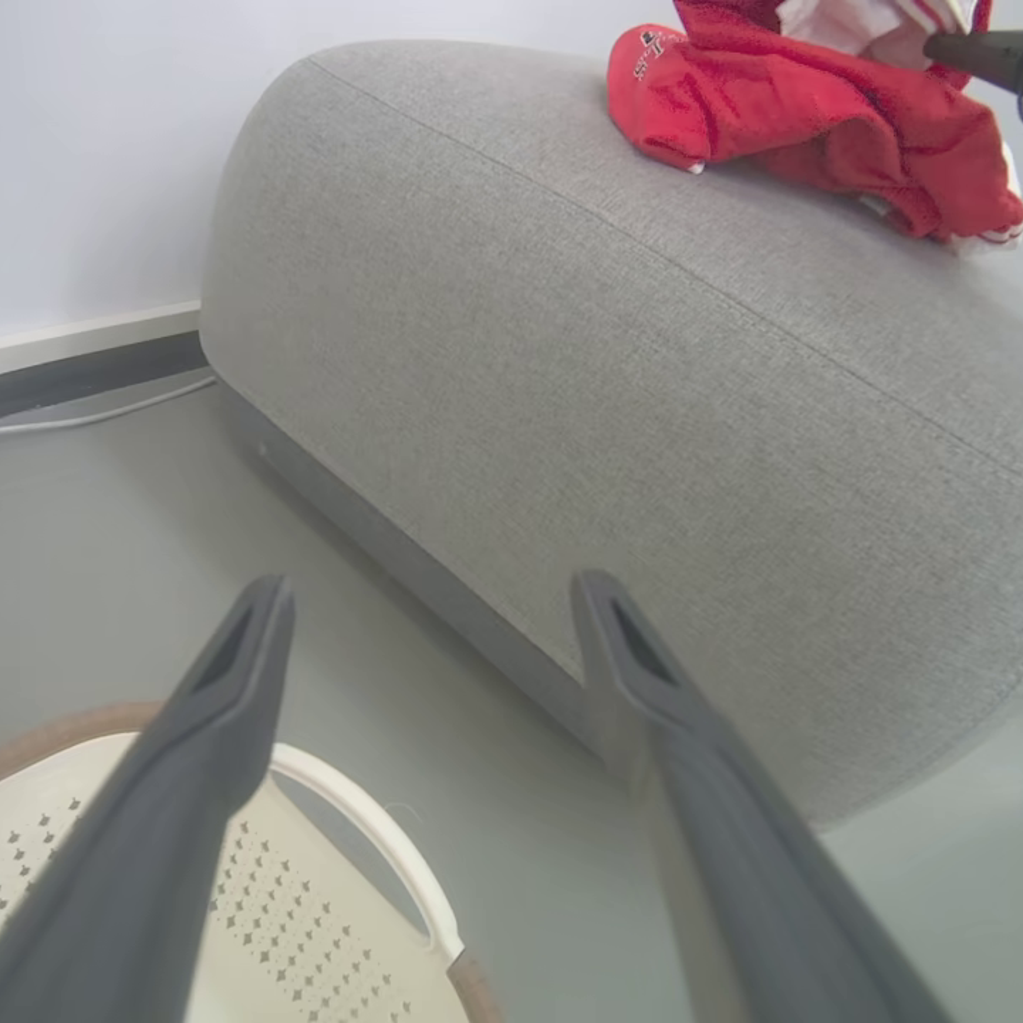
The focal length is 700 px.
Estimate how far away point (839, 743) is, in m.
0.339
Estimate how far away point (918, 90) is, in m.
0.329
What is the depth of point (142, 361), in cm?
67.0
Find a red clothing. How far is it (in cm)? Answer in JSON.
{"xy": [814, 114], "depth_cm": 32.5}
